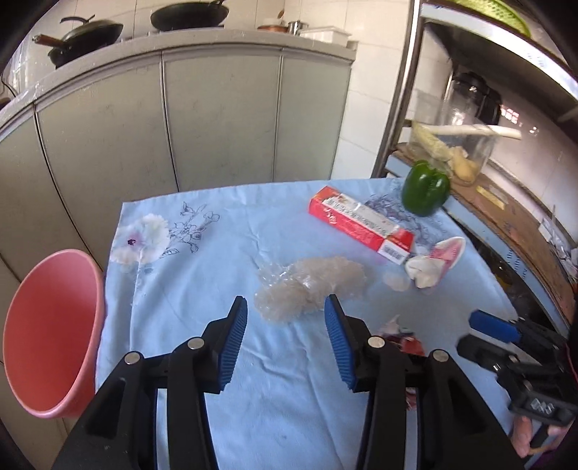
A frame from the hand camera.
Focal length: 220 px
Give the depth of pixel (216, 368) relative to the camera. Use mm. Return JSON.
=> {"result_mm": 68}
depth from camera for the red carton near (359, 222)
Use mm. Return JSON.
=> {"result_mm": 253}
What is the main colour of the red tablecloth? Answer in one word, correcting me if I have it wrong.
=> Blue
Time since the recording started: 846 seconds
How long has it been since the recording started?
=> 846 seconds
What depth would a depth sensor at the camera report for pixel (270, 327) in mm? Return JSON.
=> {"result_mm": 183}
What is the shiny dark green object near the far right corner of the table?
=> a green bell pepper
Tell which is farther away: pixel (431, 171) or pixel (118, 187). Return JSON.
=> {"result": "pixel (118, 187)"}
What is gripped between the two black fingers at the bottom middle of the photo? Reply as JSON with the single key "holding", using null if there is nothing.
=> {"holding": null}
